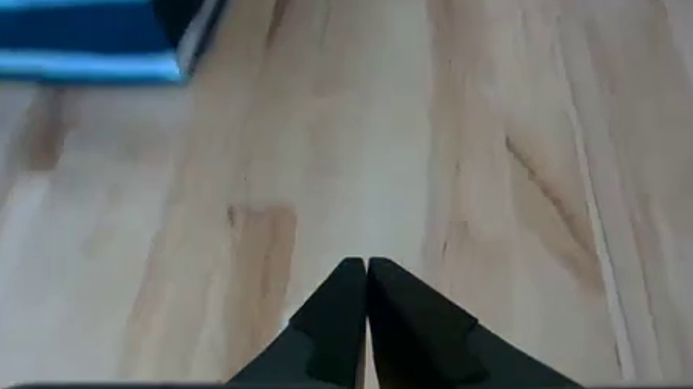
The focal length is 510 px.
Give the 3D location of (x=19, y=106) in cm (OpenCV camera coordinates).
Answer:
(-28.4, -7.6, 41.9)

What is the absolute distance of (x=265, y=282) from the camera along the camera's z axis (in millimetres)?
319

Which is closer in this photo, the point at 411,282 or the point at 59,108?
the point at 411,282

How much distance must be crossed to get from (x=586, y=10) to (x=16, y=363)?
504mm

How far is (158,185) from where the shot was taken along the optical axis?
36.5 centimetres

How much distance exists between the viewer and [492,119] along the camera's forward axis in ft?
1.240

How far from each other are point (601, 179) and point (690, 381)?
0.427 feet

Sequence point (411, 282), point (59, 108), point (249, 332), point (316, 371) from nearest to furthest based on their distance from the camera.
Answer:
point (316, 371)
point (411, 282)
point (249, 332)
point (59, 108)

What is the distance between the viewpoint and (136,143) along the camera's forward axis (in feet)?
1.273

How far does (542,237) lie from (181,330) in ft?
0.764

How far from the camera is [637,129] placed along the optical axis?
0.365 meters

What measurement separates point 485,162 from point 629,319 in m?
0.130

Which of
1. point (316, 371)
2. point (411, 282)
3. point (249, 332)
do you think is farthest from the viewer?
point (249, 332)

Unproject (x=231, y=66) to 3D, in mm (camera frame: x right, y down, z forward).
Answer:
(-99, -110, 428)

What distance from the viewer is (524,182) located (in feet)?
1.135

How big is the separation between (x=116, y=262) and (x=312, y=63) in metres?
0.221

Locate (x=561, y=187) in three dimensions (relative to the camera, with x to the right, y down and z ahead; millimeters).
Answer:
(143, -5, 343)

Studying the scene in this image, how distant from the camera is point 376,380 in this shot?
0.283m

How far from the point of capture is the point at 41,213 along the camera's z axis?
1.177 feet

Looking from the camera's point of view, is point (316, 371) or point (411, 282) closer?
point (316, 371)

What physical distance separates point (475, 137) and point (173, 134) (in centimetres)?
23.0

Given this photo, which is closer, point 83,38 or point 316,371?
point 316,371

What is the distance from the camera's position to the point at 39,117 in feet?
1.349
